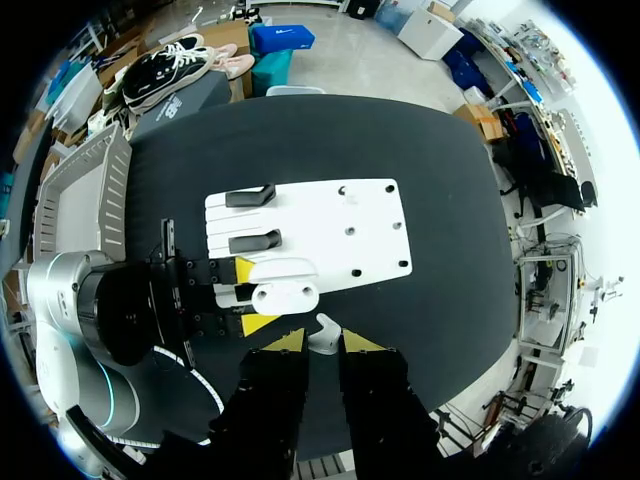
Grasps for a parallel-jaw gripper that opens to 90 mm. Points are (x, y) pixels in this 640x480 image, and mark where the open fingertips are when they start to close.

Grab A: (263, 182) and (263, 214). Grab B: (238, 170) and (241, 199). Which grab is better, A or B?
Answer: A

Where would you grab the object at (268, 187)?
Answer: [[250, 186], [253, 215]]

